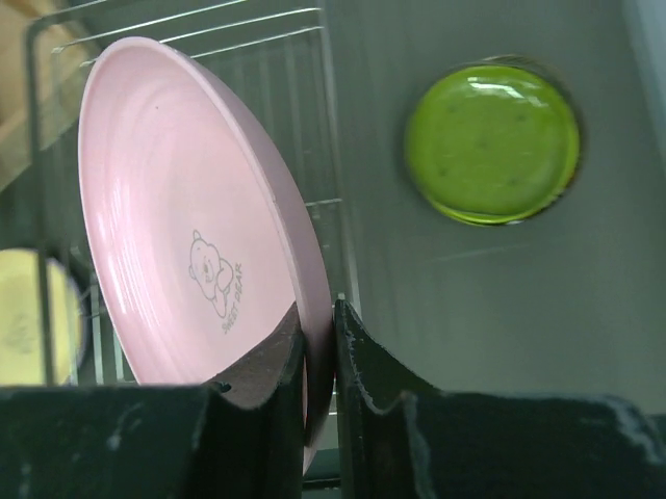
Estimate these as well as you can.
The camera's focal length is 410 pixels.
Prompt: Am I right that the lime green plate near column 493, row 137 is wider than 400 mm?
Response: nope

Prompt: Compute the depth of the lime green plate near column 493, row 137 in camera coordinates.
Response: About 390 mm from the camera.

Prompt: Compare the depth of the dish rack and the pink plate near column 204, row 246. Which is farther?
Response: The dish rack is more distant.

